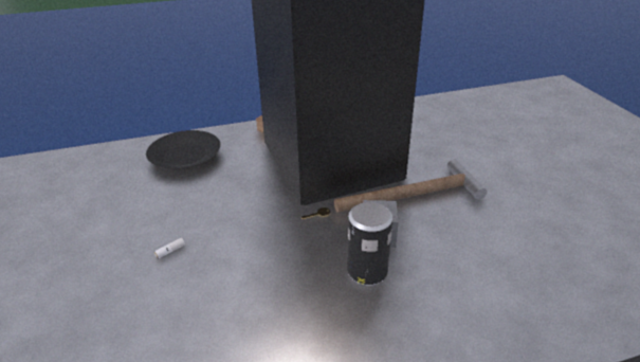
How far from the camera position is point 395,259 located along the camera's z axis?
0.82 metres

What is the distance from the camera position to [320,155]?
0.89 metres

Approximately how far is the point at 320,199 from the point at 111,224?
1.283 feet

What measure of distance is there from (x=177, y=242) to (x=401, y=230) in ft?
1.30

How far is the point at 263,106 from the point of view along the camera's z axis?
1.05 m

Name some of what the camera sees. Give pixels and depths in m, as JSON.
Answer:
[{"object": "can", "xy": [369, 242], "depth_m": 0.714}, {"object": "hammer", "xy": [419, 188], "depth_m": 0.943}, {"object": "plate", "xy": [183, 149], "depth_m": 1.107}]

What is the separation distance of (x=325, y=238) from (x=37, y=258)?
19.38 inches

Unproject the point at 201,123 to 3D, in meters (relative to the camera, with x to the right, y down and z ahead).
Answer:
(-0.680, -0.331, 2.776)

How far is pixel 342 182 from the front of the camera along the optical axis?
943 millimetres

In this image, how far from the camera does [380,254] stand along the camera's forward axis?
0.73 m

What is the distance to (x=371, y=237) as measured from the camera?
707 mm

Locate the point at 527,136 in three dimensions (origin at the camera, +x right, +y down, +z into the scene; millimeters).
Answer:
(496, -107, 1141)

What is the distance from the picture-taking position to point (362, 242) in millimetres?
718

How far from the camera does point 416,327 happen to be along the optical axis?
704mm

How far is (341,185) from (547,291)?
40.4 cm
